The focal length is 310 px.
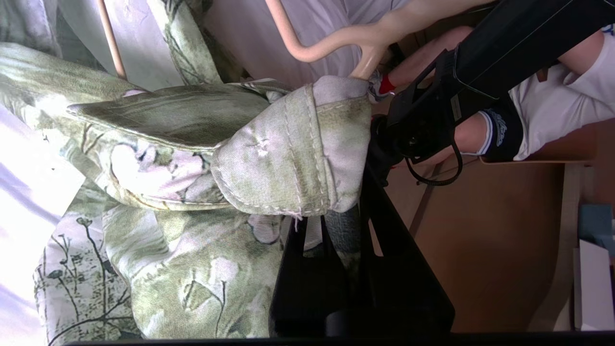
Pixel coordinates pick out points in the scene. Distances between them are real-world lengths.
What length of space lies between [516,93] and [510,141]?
0.154 meters

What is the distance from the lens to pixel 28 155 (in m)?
0.268

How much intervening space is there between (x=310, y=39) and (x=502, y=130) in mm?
798

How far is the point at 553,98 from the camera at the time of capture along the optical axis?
965mm

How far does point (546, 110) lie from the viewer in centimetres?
98.2

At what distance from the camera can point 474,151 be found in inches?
39.29

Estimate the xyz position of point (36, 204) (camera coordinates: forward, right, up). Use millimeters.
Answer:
(267, -232, -23)

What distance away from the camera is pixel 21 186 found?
0.263 m

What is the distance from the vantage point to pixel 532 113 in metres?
0.997

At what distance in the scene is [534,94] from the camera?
38.79 inches

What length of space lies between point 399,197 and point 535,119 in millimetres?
599

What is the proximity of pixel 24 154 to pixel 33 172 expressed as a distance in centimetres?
1.7

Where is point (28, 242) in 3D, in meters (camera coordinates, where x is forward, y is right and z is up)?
(0.261, -0.234, -0.055)

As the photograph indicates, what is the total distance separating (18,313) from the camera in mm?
253

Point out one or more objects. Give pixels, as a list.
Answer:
- stiff hanger [331,41]
